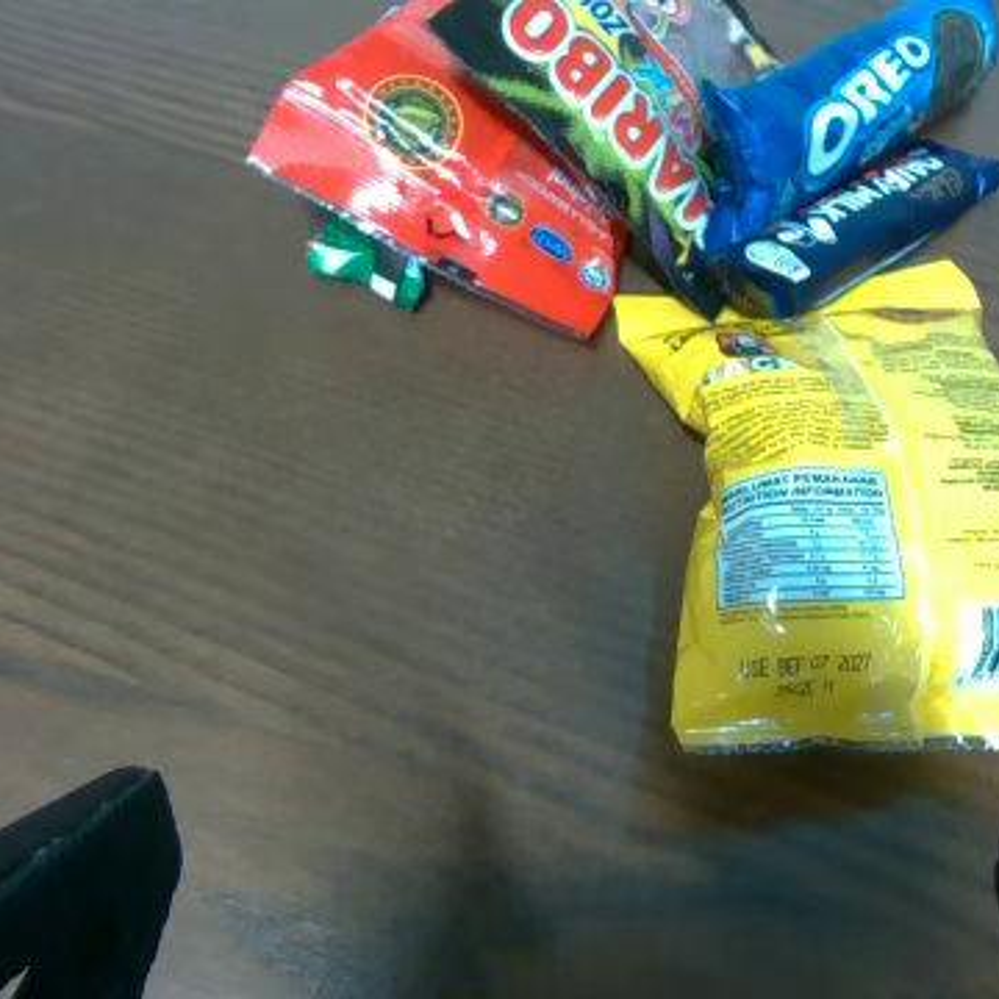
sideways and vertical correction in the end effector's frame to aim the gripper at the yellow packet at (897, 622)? 68 millimeters to the right; 36 millimeters down.
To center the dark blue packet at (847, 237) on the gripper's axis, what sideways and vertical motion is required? 84 millimeters to the right; 22 millimeters up.
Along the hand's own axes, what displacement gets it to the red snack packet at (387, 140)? 57 millimeters to the left; 51 millimeters up; 212 millimeters forward.
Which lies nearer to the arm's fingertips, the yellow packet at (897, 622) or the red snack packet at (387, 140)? yellow packet
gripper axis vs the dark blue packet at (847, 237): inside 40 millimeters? No.
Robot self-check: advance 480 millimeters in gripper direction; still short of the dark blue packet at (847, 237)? No.
